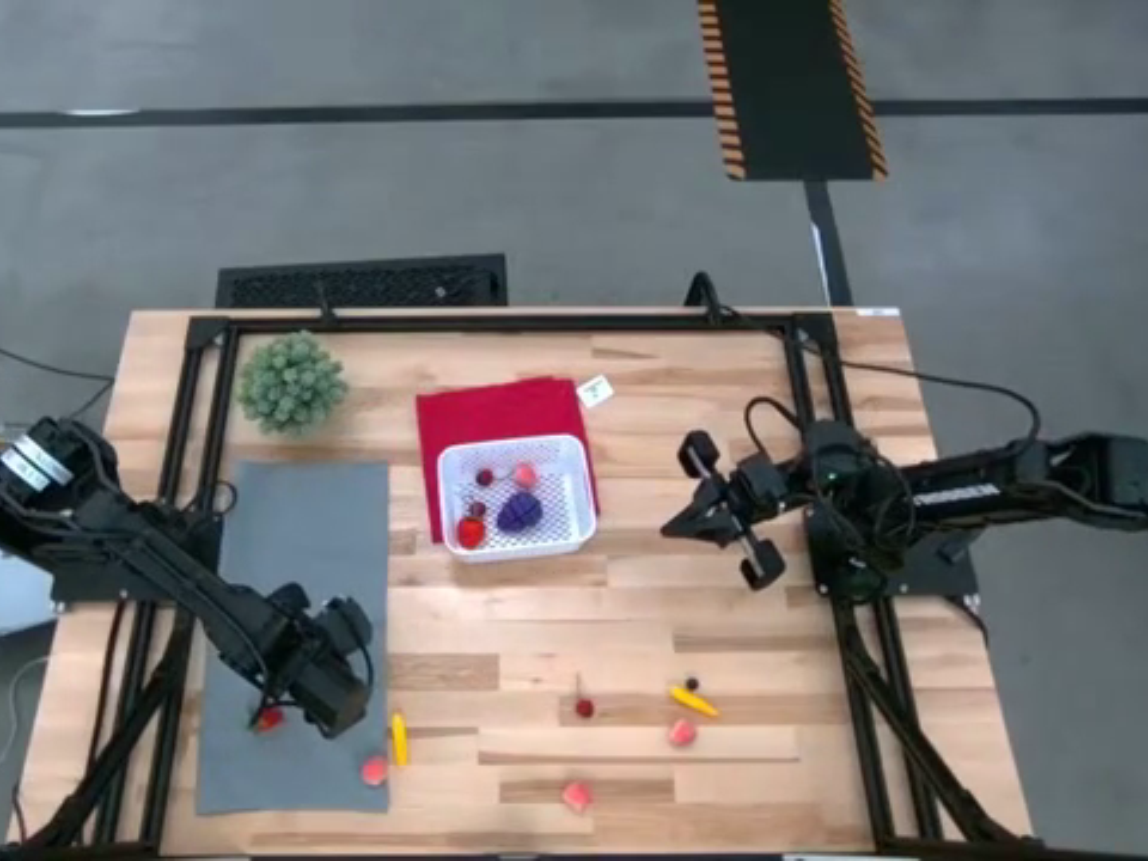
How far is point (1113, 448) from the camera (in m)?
0.714
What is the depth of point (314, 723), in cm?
85.9
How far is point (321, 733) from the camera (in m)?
0.852
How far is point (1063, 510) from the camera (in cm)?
72.7
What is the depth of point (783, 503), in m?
0.798
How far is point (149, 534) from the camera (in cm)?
66.9
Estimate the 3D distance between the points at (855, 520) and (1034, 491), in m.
0.176
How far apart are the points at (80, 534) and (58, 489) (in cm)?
6.8
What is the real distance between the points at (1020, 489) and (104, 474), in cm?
85.2
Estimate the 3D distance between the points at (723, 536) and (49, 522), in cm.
67.6
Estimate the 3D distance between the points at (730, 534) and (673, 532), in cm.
6.3
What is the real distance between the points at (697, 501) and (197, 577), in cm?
52.8
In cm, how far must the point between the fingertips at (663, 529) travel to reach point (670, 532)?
1.0
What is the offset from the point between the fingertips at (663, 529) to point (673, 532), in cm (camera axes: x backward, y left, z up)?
0.7, -0.9, -0.2
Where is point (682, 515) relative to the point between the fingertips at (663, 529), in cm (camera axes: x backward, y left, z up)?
0.1, -2.1, 1.6
